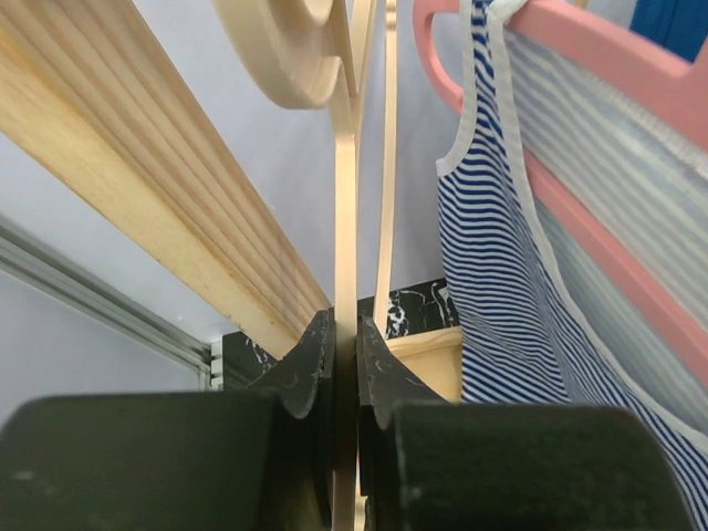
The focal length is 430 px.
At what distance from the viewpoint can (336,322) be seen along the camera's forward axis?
0.13 metres

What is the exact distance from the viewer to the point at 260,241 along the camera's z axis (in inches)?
5.99

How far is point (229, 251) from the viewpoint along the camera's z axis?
0.420 feet

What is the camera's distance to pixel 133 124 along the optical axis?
0.09 metres

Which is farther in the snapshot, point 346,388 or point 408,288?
point 408,288

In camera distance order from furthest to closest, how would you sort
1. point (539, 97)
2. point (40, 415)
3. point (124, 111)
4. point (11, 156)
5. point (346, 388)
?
point (11, 156), point (539, 97), point (346, 388), point (124, 111), point (40, 415)

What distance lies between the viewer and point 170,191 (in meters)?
0.10

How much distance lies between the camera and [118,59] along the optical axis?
9.1 cm

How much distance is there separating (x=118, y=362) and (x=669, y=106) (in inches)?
22.50

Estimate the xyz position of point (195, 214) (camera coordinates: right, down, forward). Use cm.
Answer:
(-4.2, -1.4, 11.2)

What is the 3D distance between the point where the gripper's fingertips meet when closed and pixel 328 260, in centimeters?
40.2

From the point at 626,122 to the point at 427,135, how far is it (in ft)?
0.86

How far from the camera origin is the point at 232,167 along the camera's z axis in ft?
0.46

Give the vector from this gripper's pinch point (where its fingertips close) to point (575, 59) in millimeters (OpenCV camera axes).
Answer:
(82, -96, 7)

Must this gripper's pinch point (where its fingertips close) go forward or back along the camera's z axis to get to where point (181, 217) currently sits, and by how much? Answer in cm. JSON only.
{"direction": "back", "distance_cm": 4.2}

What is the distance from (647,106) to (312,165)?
299 mm

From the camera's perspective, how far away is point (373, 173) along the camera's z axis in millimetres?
422

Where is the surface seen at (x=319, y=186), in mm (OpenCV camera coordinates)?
(-36, -82, 428)

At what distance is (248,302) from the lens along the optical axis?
14.3 centimetres

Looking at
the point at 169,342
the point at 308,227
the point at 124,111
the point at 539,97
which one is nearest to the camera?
the point at 124,111

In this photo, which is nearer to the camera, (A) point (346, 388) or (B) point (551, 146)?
(A) point (346, 388)

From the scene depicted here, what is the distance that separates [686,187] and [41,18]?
0.572 ft

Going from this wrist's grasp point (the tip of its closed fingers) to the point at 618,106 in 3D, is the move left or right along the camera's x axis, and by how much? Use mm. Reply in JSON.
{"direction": "right", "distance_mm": 94}

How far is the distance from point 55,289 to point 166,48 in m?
0.30

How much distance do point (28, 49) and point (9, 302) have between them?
1.419 ft

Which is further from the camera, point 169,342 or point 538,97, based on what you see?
point 169,342

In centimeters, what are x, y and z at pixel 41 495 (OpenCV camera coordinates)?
(-2.2, 1.6, 2.9)
